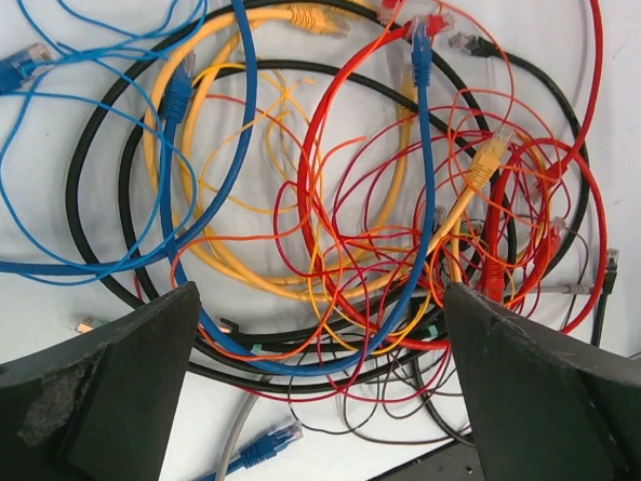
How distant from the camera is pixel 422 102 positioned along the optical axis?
0.922ft

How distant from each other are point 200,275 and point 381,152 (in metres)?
0.151

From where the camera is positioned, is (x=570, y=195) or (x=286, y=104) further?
(x=570, y=195)

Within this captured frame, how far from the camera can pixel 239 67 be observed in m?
0.253

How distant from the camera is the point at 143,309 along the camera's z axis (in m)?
0.118

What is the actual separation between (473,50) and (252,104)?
0.183m

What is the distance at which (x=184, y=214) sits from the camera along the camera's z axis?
25.7 centimetres

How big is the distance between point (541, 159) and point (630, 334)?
0.225 m

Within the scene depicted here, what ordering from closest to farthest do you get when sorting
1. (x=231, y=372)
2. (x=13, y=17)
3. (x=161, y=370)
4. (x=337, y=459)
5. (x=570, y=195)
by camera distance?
(x=161, y=370) → (x=13, y=17) → (x=231, y=372) → (x=337, y=459) → (x=570, y=195)

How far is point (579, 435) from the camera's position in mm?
70

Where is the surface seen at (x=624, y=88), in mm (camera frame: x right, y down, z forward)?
(289, -145, 396)

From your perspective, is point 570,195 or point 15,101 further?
point 570,195

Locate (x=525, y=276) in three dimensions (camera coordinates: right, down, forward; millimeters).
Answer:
(173, 30, 353)

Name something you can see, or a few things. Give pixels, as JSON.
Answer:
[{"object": "black cable", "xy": [78, 163]}, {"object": "yellow cable", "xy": [301, 17]}, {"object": "thick blue cable", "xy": [241, 143]}]

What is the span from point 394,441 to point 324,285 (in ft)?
0.502

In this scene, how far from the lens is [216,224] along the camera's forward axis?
267 mm

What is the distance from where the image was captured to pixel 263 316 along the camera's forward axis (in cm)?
28.3

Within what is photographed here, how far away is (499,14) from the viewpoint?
335 millimetres
